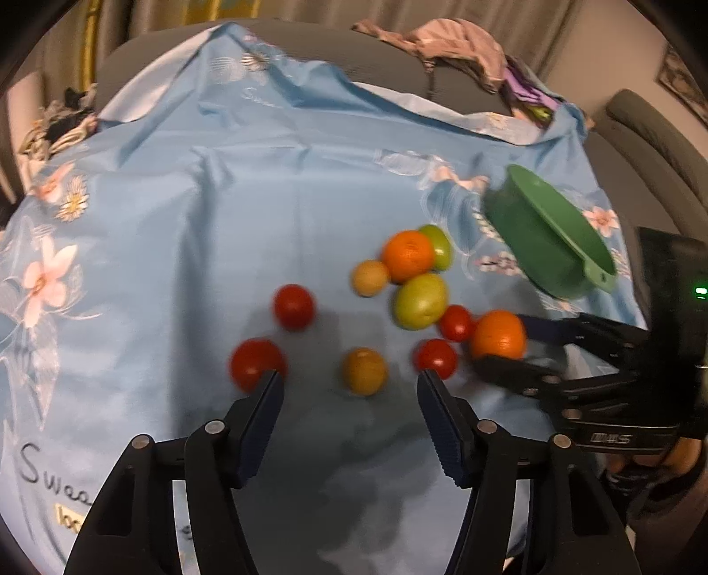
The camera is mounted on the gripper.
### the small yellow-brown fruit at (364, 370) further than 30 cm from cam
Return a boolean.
false

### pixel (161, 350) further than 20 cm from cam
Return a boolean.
false

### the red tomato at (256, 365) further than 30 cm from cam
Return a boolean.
false

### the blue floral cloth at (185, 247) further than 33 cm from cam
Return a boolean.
false

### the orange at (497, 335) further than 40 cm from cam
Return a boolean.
false

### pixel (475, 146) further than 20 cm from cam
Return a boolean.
true

